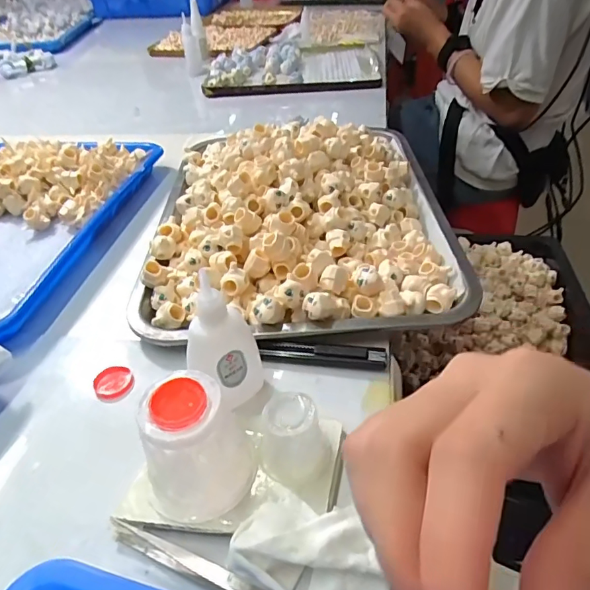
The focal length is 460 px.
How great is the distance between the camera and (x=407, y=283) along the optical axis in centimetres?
35.0

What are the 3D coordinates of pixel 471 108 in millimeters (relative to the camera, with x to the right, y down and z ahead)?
(341, -360, 891)

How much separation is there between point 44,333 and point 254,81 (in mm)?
592

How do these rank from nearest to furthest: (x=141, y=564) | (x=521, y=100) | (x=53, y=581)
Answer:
(x=53, y=581)
(x=141, y=564)
(x=521, y=100)

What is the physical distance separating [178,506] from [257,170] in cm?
27.8

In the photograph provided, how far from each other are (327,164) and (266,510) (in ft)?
1.03

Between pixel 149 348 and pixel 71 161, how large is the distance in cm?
27.9

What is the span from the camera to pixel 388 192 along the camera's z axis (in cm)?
41.9

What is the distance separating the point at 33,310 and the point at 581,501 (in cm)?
38.9

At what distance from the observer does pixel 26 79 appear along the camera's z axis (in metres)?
0.92

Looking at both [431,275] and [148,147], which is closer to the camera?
[431,275]

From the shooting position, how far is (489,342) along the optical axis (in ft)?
1.94

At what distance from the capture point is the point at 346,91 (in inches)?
29.25

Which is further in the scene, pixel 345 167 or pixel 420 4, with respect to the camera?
pixel 420 4

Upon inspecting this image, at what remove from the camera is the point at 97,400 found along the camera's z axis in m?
0.30

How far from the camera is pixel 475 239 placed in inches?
27.69

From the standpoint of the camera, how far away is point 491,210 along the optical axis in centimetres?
111.6

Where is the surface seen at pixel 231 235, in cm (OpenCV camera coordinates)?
(-4.9, -4.6, 35.5)

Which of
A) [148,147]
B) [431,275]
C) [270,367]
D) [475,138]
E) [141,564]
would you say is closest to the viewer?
[141,564]

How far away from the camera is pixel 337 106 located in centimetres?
75.3

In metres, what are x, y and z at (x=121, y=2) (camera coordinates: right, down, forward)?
(-0.456, -0.768, 1.211)

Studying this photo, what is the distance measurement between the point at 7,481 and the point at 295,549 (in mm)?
174

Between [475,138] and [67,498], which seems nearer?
[67,498]
